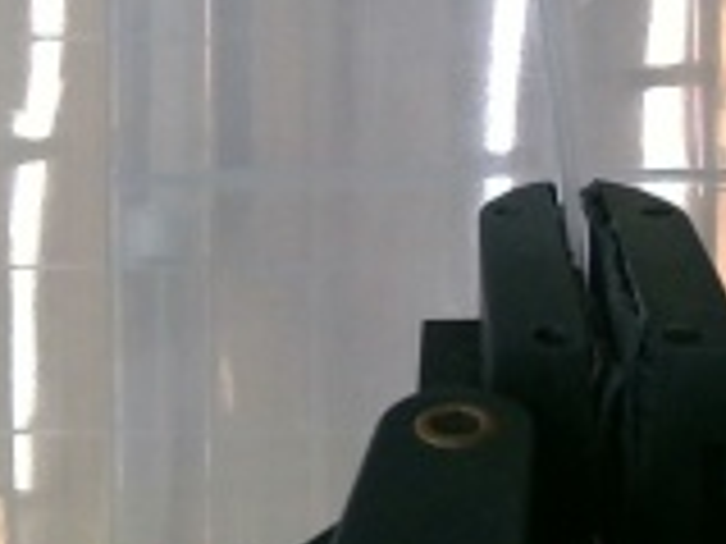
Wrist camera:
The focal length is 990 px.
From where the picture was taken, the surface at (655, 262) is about 9.1 cm away.
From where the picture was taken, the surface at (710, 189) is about 26.1 cm away.
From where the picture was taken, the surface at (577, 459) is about 8.3 cm away.
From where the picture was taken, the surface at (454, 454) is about 7.2 cm away.
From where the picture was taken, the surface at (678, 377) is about 7.8 cm away.
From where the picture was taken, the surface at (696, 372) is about 7.7 cm away.
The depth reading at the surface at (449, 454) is 7.2 cm.
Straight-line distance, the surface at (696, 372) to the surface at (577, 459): 1.3 cm.
